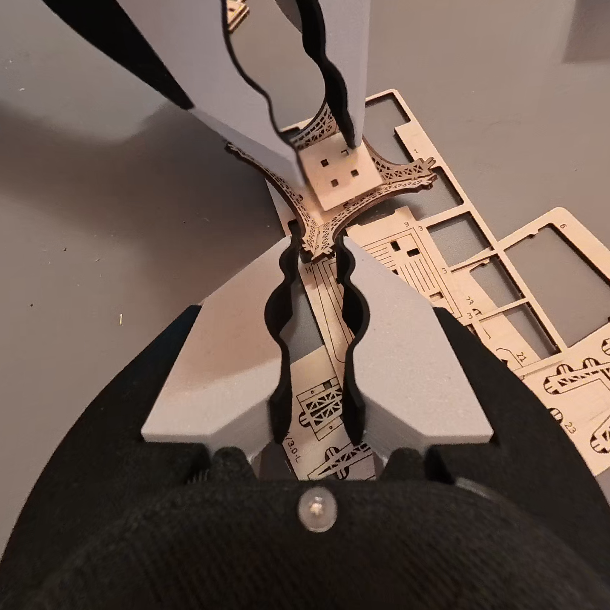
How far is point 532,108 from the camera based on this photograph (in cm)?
17.4

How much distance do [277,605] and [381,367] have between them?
0.044 m

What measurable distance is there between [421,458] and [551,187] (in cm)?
16.7

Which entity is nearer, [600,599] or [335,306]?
[600,599]

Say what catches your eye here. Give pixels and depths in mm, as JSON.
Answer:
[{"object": "wooden sheet", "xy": [572, 304], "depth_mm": 145}]

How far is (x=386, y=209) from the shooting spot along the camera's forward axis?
0.170 m

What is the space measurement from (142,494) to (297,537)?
2.6 centimetres

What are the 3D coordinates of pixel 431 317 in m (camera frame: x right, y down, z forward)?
(0.034, 0.003, 0.090)

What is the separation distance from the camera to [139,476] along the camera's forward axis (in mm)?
61

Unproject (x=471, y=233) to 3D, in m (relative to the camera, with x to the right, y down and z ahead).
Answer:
(0.081, -0.036, 0.160)

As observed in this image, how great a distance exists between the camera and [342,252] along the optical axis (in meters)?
0.119

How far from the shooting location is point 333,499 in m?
0.054

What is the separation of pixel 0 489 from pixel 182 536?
0.165 metres

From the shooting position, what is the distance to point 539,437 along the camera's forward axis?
0.210 ft

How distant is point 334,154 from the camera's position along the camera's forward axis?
159 millimetres

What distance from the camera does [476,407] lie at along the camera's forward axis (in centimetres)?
6.9
